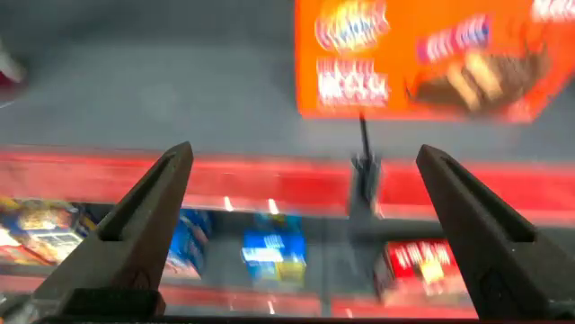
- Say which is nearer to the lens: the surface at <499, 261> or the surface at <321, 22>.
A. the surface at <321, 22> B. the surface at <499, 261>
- B
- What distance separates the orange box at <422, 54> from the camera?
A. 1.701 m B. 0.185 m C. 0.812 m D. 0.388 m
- B
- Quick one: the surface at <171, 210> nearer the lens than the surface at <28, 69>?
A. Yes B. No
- A
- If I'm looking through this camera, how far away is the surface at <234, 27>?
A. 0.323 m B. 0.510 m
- A
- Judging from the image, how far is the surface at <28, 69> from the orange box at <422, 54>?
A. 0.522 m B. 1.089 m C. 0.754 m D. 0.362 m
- D
